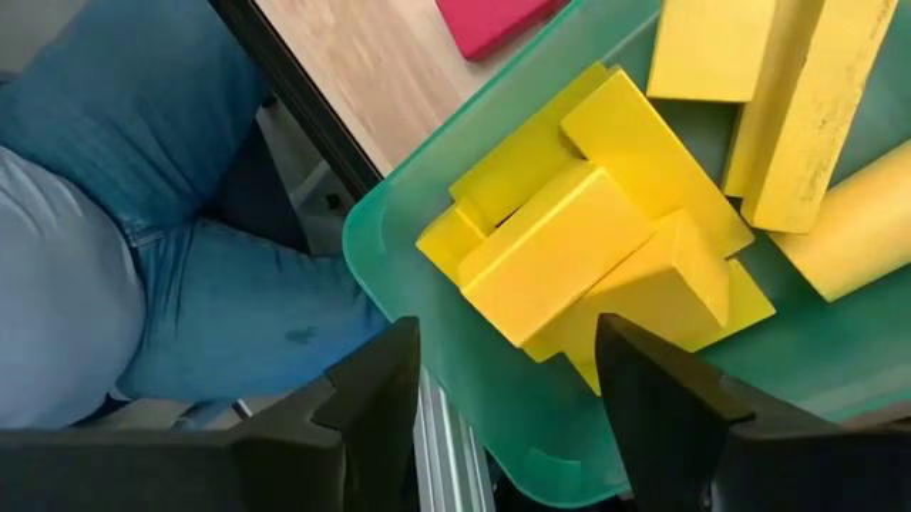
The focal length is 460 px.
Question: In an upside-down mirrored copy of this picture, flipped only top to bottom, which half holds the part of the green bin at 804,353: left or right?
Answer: Right

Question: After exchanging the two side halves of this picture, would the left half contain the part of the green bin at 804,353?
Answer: Yes

